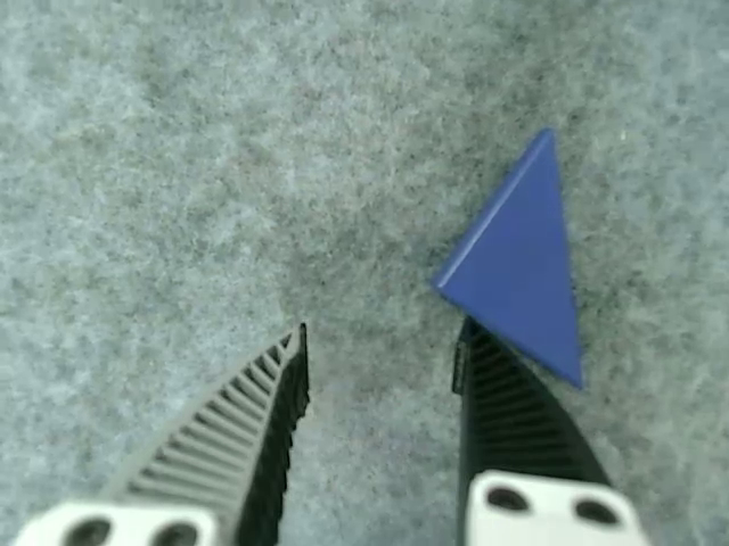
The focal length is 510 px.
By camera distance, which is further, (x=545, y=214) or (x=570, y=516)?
(x=545, y=214)

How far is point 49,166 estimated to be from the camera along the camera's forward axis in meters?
0.125

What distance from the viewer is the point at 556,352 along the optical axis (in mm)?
134

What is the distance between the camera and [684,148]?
0.458 ft

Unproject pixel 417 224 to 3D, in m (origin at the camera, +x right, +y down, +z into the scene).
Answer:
(0.014, -0.013, 0.136)

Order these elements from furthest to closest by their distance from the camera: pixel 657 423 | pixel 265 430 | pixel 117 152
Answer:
1. pixel 657 423
2. pixel 117 152
3. pixel 265 430

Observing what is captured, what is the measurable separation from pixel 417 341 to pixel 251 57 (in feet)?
0.276

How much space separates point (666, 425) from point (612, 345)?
30 mm

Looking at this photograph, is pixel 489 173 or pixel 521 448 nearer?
pixel 521 448

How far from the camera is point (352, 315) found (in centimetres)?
13.7

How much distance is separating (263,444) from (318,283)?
5.4 cm

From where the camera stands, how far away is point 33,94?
0.404 feet

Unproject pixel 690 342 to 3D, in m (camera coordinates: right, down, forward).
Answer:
(0.093, 0.019, 0.146)

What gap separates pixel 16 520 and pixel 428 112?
15.3cm

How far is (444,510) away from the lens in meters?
0.145

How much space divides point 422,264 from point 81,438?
0.100 metres

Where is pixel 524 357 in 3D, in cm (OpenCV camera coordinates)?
(4.4, 2.3, 14.2)

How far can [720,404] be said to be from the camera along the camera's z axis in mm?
149

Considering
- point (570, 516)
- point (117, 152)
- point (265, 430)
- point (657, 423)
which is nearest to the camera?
point (570, 516)

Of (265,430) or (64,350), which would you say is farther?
(64,350)

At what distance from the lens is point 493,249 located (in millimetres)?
129

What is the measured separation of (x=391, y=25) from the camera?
13.0cm

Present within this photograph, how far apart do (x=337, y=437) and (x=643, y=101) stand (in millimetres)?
121
